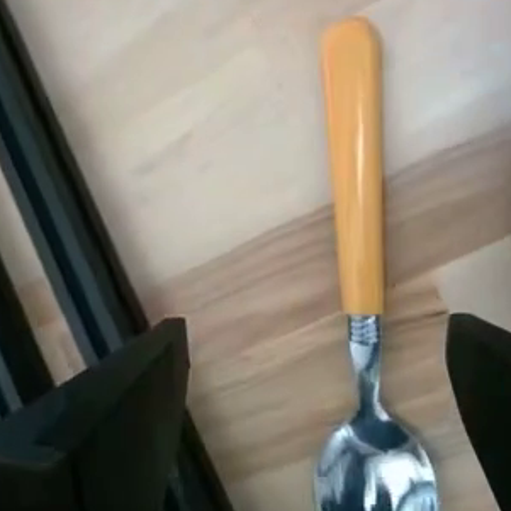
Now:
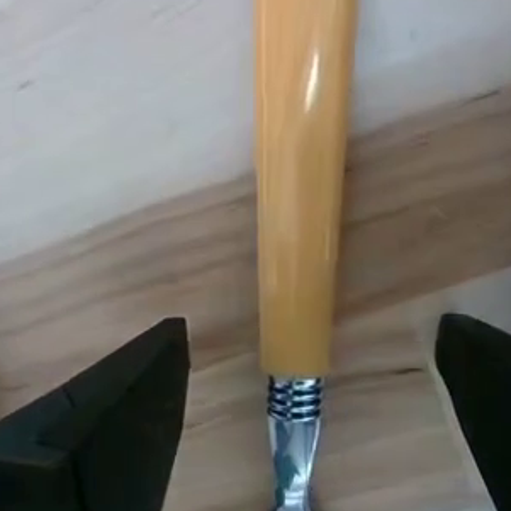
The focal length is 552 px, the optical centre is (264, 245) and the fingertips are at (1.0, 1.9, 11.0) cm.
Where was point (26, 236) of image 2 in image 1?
[204, 252]
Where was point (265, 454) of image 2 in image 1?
[350, 373]
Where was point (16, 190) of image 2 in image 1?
[198, 226]
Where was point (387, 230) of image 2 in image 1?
[414, 228]
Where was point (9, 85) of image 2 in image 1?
[196, 167]
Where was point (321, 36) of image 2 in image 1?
[363, 126]
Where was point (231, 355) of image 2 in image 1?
[326, 313]
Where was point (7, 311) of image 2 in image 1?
[194, 297]
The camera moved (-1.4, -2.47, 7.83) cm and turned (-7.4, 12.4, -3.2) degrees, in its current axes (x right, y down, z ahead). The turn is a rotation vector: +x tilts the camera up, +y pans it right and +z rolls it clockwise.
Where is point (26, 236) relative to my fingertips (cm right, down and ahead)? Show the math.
Match in image 1: (204, 252)
Lens distortion: small
Without the rotation = (204, 252) rotated by (7.4, -12.4, 3.2) degrees = (79, 172)
Parallax in y = 172 − 236 = -64 px
Pixels from centre = 172 − 245 = -73 px
Depth = (focal length × move down − pixels from centre × move ahead) / parallax = (552 × (-2.47) − (-73) × 7.83) / (-64) = (-1363.44 − (-571.59)) / (-64) = -791.85 / (-64) = 12.4 cm
Right of the camera = (x − centre x) × depth / focal length = (26 − 264) × 12.4 / 552 = -5.3 cm
Down from the camera = (y − centre y) × depth / focal length = (236 − 245) × 12.4 / 552 = -0.2 cm
Offset = (right, down, depth) − fingertips = (-5.3, -0.2, 12.4) − (1.0, 1.9, 11.0) = (-6.3, -2.1, 1.4) cm
If I closed now, would that point be between the fingertips? no
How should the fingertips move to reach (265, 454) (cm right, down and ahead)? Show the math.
Match in image 1: (350, 373)
Lens distortion: small
Without the rotation = (350, 373) rotated by (7.4, -12.4, 3.2) degrees = (224, 300)
Parallax in y = 300 − 454 = -154 px
Pixels from centre = 300 − 245 = 55 px
Depth = (focal length × move down − pixels from centre × move ahead) / parallax = (552 × (-2.47) − 55 × 7.83) / (-154) = (-1363.44 − 430.65) / (-154) = -1794.09 / (-154) = 11.6 cm
Right of the camera = (x − centre x) × depth / focal length = (265 − 264) × 11.6 / 552 = 0.0 cm
Down from the camera = (y − centre y) × depth / focal length = (454 − 245) × 11.6 / 552 = 4.4 cm
Offset = (right, down, depth) − fingertips = (0.0, 4.4, 11.6) − (1.0, 1.9, 11.0) = (-1.0, 2.5, 0.6) cm
If I closed now, would that point be between the fingertips? no
